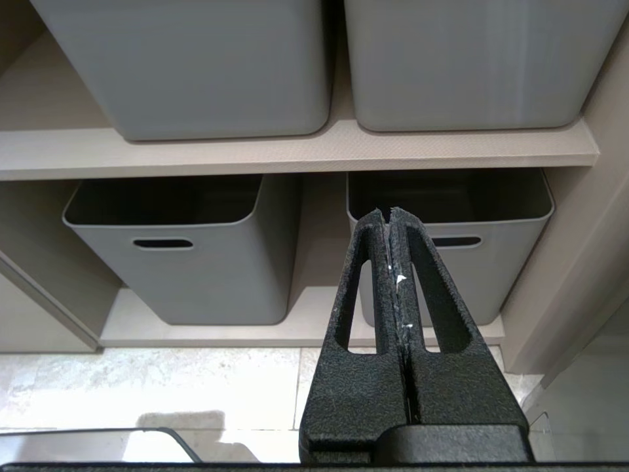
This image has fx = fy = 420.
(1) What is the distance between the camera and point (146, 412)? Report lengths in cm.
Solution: 74.7
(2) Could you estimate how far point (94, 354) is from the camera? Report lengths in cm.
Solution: 82.9
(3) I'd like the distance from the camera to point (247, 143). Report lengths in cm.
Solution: 46.3
